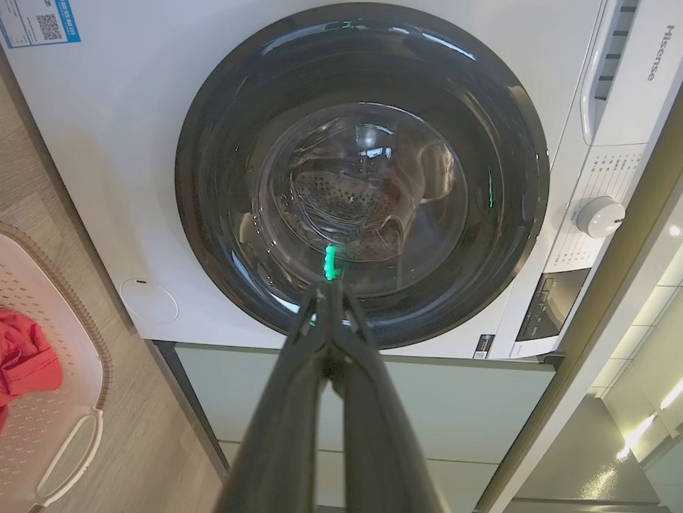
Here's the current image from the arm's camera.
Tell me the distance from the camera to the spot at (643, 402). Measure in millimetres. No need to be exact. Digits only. 1308
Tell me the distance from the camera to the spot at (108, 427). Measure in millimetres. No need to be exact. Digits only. 680
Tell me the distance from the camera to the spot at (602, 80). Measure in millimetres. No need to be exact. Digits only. 362
